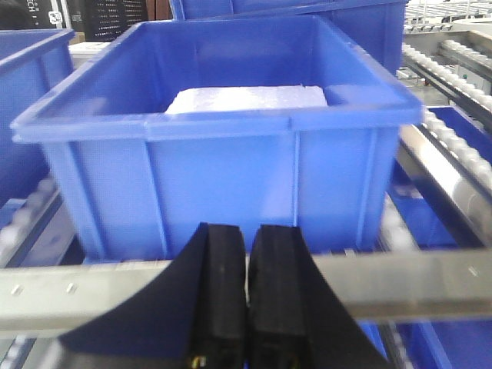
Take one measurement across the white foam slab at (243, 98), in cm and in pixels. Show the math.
Actual span ≈ 24.2 cm
Opposite edges: (173, 101), (324, 95)
Span in pixels = √((324 - 173)² + (101 - 95)²) = 151 px
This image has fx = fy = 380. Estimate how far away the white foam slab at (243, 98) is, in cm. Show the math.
Depth = focal length · actual span / span in pixels = 380 · 24.2 / 151 = 60.9 cm
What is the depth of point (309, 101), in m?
0.58
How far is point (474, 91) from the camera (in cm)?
82.0
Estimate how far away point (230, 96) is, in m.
0.63
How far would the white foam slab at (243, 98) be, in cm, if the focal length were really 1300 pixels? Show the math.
Depth = focal length · actual span / span in pixels = 1300 · 24.2 / 151 = 208.3 cm
